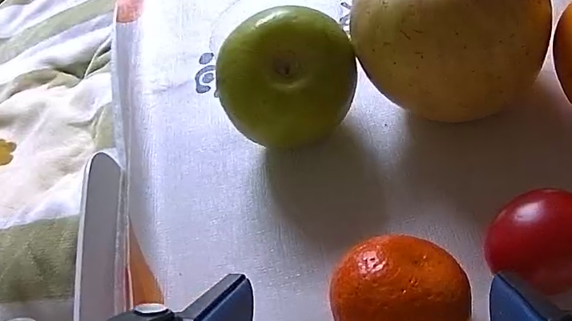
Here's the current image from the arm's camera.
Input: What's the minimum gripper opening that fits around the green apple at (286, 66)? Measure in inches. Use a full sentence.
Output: The width across the green apple at (286, 66) works out to 1.9 in.
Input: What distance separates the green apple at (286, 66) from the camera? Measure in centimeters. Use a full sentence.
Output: From where the picture was taken, the green apple at (286, 66) is about 19.7 cm away.
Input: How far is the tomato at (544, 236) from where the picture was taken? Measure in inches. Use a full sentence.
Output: The range from the camera to the tomato at (544, 236) is 6.1 in.
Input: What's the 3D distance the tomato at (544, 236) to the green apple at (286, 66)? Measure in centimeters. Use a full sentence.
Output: In the real scene, the tomato at (544, 236) and the green apple at (286, 66) are separated by 10.0 cm, point to point.
